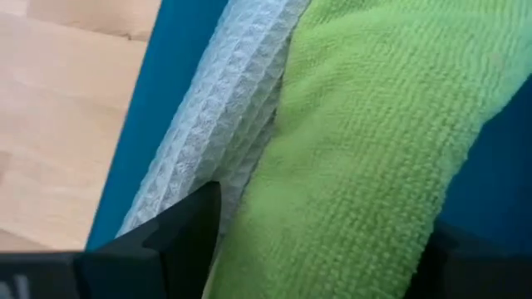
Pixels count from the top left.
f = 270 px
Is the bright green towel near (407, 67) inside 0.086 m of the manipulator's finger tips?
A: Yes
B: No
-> A: Yes
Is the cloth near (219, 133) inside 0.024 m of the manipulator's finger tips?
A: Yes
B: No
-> B: No
